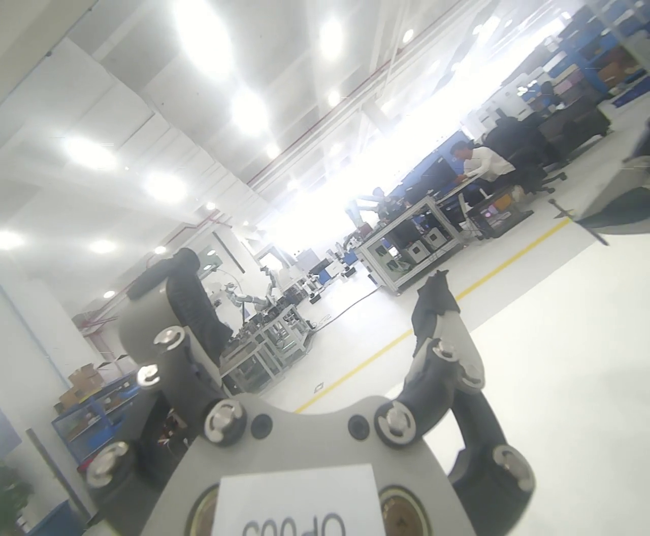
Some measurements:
- What's farther from the viewpoint: the point at (535, 231) or the point at (529, 154)?
1. the point at (535, 231) 2. the point at (529, 154)
- 2
- Work out how far the point at (317, 123) is from the camera's viewpoint.
1. 3.52 m 2. 8.98 m 3. 5.63 m 4. 2.21 m
- 3
- Depth of the point at (382, 199) from the viewer?
1. 0.80 m 2. 1.63 m 3. 6.85 m 4. 3.34 m
- 4
